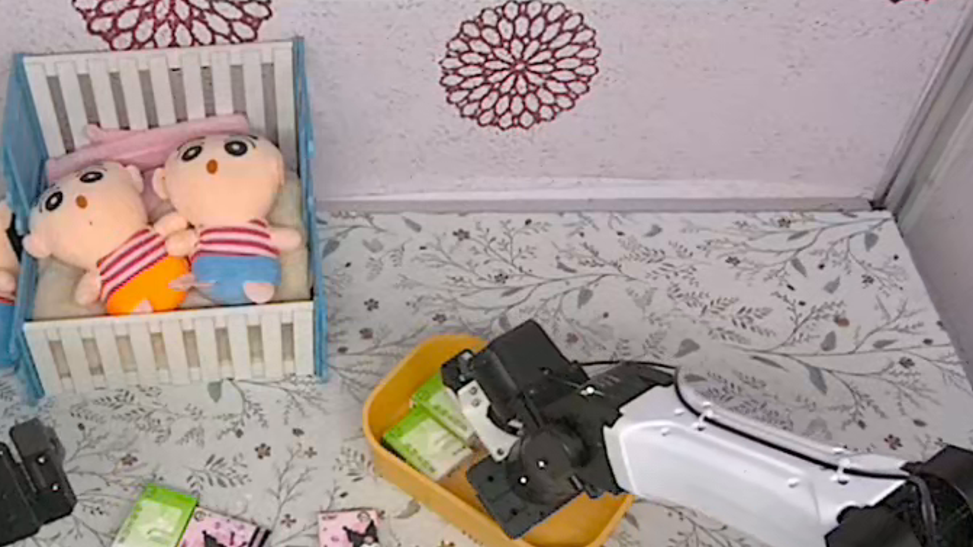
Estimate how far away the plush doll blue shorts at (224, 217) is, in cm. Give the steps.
Actual size ≈ 16.7 cm
Endpoints: (209, 132), (240, 302)
Size in pixels = sqrt((240 - 209)^2 + (302 - 132)^2) = 173 px
Focal length ≈ 1080 px
Depth = focal length * actual size / size in pixels = 1080 * 16.7 / 173 = 104.3 cm
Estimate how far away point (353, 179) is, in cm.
126.7
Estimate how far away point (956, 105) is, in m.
1.147
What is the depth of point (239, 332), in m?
1.035
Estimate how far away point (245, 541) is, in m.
0.947
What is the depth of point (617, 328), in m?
1.140
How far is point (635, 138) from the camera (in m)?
1.232
